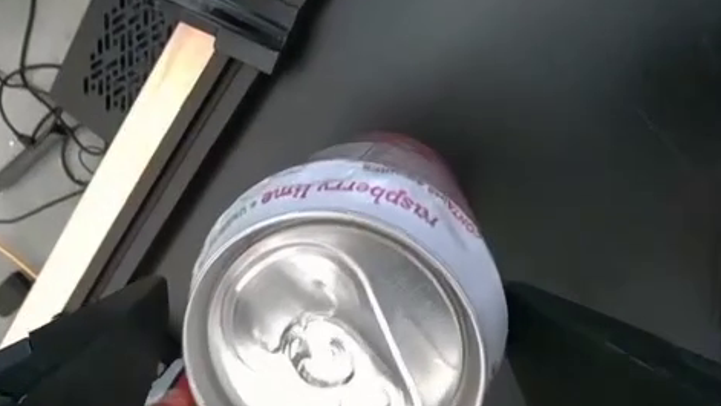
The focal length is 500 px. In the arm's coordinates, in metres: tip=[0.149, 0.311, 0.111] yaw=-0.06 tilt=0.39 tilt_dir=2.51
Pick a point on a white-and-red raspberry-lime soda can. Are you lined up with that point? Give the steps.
White-and-red raspberry-lime soda can: pixel (336, 327)
Spot straight below the gripper: (337, 304)
Gap right in the picture ~ 0.007 m
Gap up in the picture ~ 0.004 m
Picture right, in the arm's axes = (cos(yaw), sin(yaw)) = (cos(-0.06), sin(-0.06)) = (0.998, -0.060)
Picture up, in the arm's axes = (-sin(yaw), cos(yaw)) = (0.060, 0.998)
Move = gap right * picture right + gap up * picture up = 0.007 * (0.998, -0.060) + 0.004 * (0.060, 0.998) = (0.007, 0.004) m
Goal = tip + move = (0.149, 0.311) + (0.007, 0.004) = (0.156, 0.315) m
Length of the move = sqrt(0.007**2 + 0.004**2) = 0.008 m
Lined up (within 0.02 m)? 0.008 < 0.02, so yes
